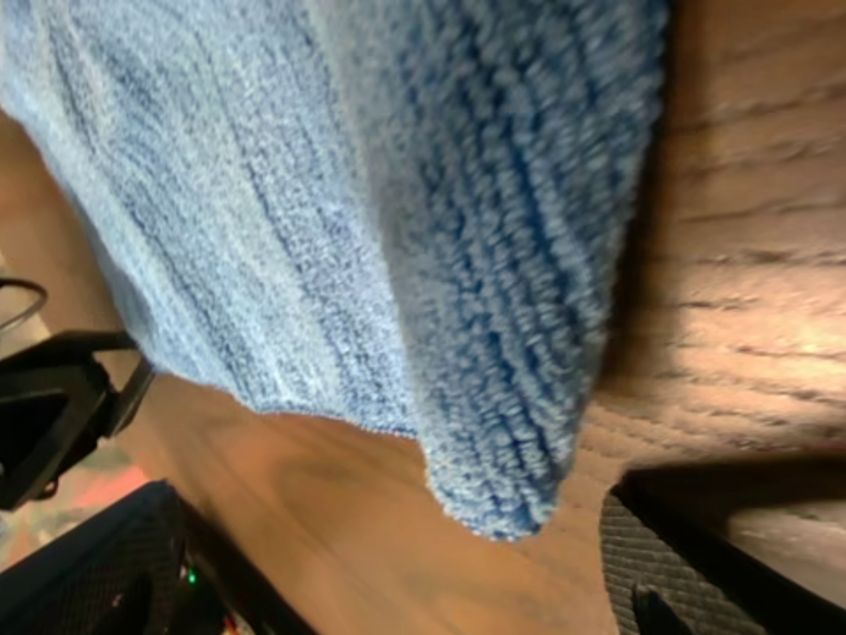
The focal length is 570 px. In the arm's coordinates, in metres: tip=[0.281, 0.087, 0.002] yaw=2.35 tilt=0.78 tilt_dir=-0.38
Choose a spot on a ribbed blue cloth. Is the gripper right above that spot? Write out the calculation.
Ribbed blue cloth: pixel (344, 307)
Spot straight below the gripper: (482, 432)
Gap right in the picture: about -0.037 m
Gap up in the picture: about 0.011 m
Picture right, in the arm's axes = (cos(yaw), sin(yaw)) = (cos(2.35), sin(2.35)) = (-0.703, 0.711)
Picture up, in the arm's axes = (-sin(yaw), cos(yaw)) = (-0.711, -0.703)
Move = gap right * picture right + gap up * picture up = -0.037 * (-0.703, 0.711) + 0.011 * (-0.711, -0.703) = (0.018, -0.034) m
Target = tip + move = (0.281, 0.087) + (0.018, -0.034) = (0.299, 0.053) m
Length of the move = sqrt(0.018^2 + (-0.034)^2) = 0.038 m
Lined up (within 0.02 m)? 0.038 >= 0.02, so no
